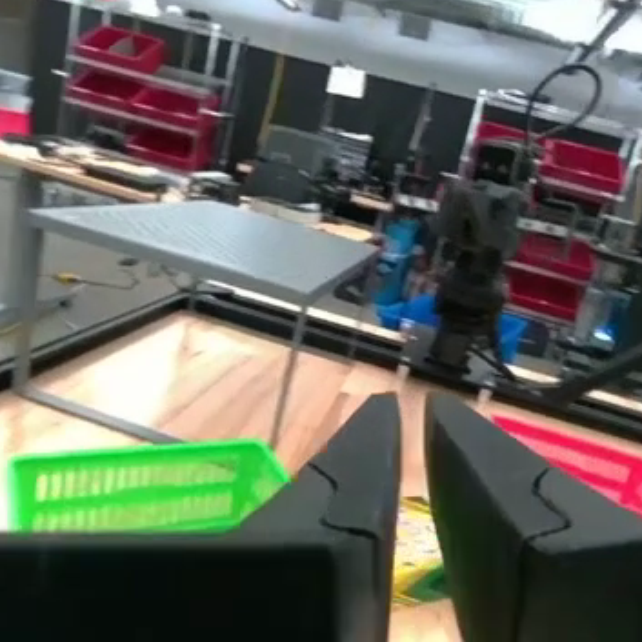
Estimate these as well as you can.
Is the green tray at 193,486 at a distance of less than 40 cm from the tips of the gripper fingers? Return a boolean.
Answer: true
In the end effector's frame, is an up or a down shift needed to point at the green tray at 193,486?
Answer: down
